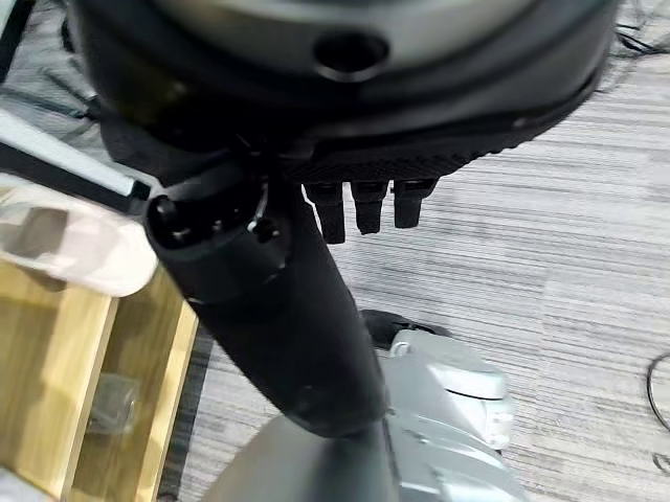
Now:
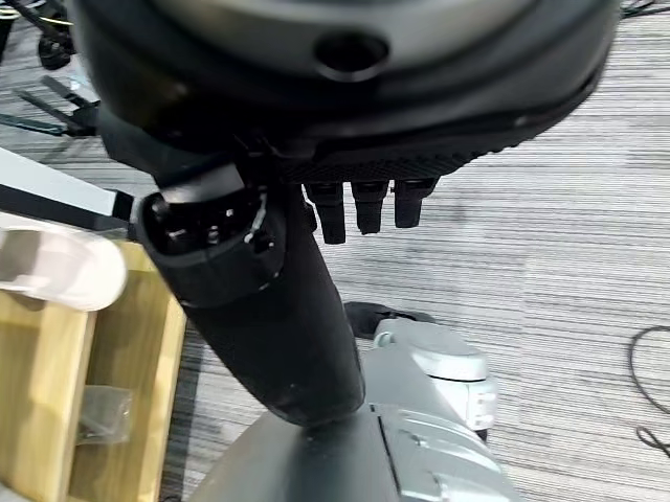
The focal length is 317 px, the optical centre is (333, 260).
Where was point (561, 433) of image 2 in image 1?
[573, 459]
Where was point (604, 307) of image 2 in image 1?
[621, 336]
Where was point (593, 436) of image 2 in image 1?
[604, 464]
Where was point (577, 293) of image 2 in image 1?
[595, 319]
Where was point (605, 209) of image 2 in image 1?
[626, 238]
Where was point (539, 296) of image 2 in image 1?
[558, 319]
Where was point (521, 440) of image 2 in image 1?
[533, 464]
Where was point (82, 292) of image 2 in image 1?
[110, 276]
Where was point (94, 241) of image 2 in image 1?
[127, 225]
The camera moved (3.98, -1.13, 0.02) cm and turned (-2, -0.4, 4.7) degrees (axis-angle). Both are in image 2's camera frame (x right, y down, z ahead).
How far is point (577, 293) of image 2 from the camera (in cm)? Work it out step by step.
Match in image 1: (595, 319)
Lens distortion: small
With the camera's turn undone = (595, 319) rotated by (2, 0.4, -4.7) degrees = (601, 286)
Shift in x = 601 - 577 = 24 px
Pixels from centre = 601 - 333 = 268 px
Depth = (focal length × move right - pixels from centre × move ahead) / shift = (317 × 3.98 - 268 × 0.02) / 24 = (1261.66 - 5.36) / 24 = 1256.3 / 24 = 52.3 cm
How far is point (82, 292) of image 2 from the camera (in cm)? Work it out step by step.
Match in image 1: (110, 276)
Lens distortion: small
With the camera's turn undone = (110, 276) rotated by (2, 0.4, -4.7) degrees = (115, 283)
Shift in x = 115 - 82 = 33 px
Pixels from centre = 115 - 333 = -218 px
Depth = (focal length × move right - pixels from centre × move ahead) / shift = (317 × 3.98 - (-218) × 0.02) / 33 = (1261.66 - (-4.36)) / 33 = 1266.02 / 33 = 38.4 cm
